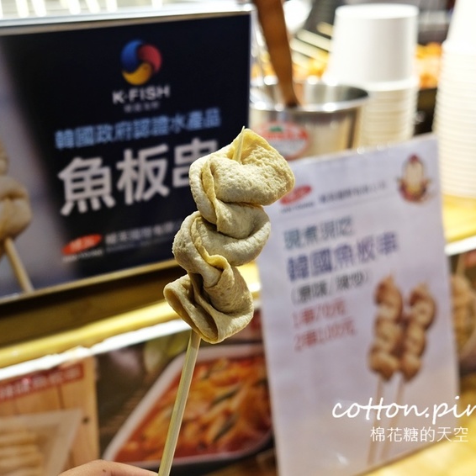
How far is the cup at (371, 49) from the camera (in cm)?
64.9
